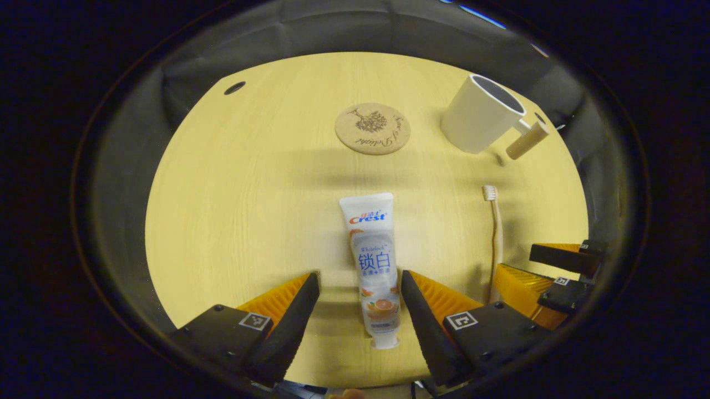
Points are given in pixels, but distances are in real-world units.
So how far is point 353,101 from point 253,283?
Looks like 0.254 m.

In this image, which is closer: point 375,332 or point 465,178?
Point 375,332 is closer.

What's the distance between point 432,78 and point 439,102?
Straight line: 0.077 m.

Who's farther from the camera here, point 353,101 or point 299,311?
Point 353,101 is the farther one.

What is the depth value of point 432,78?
I'd say 0.202 m.

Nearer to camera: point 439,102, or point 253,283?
Point 253,283 sits closer.

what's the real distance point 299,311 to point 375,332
Close to 0.072 m.

